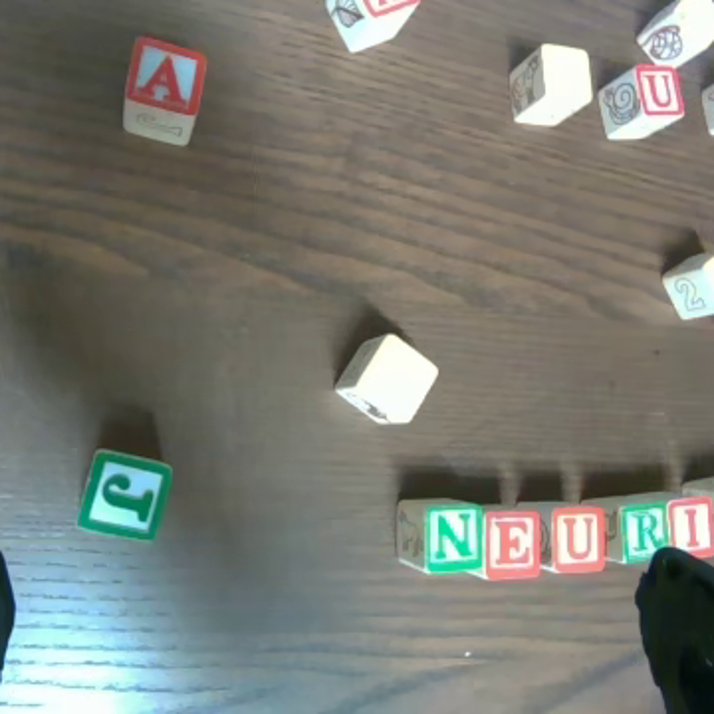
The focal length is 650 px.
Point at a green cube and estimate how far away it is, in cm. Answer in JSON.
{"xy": [127, 484], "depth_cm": 24.8}
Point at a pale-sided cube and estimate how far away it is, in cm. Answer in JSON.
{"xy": [550, 80], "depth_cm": 33.4}
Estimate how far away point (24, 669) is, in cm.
25.7
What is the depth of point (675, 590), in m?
0.087
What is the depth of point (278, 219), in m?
0.312
